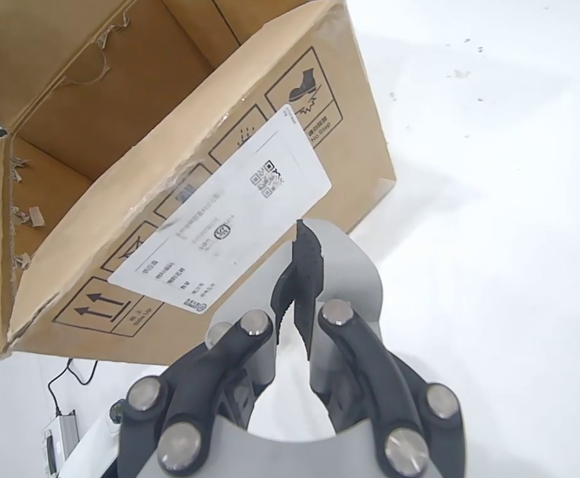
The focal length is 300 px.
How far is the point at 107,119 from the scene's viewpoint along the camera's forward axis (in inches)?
12.07

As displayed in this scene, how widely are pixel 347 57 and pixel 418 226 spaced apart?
13.7 centimetres

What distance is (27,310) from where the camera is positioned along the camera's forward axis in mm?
142

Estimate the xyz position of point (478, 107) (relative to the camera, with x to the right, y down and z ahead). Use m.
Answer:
(0.163, -0.114, 0.251)

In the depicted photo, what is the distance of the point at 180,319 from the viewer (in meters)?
0.191

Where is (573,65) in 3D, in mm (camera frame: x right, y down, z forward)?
(235, -145, 225)

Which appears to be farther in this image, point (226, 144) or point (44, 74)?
point (44, 74)

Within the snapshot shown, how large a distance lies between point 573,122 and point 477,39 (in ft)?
0.434

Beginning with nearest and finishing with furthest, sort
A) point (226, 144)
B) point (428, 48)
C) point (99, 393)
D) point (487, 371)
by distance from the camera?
point (226, 144)
point (487, 371)
point (428, 48)
point (99, 393)

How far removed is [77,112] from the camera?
0.290 meters

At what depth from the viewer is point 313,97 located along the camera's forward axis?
0.509ft

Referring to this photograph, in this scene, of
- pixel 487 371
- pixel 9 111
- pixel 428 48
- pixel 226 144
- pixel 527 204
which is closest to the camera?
pixel 226 144

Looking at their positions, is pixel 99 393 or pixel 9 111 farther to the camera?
pixel 99 393

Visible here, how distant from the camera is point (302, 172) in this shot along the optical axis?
180mm

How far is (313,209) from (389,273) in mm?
81

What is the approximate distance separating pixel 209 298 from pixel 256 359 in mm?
122

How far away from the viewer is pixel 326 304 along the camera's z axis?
86mm

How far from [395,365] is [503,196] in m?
0.203

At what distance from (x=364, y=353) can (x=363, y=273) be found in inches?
1.04

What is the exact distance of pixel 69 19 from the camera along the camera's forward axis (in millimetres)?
255

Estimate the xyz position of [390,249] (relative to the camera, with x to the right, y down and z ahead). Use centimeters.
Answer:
(7.8, 0.9, 23.9)

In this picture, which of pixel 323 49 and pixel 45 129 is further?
pixel 45 129

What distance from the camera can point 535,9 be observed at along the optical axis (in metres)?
0.263
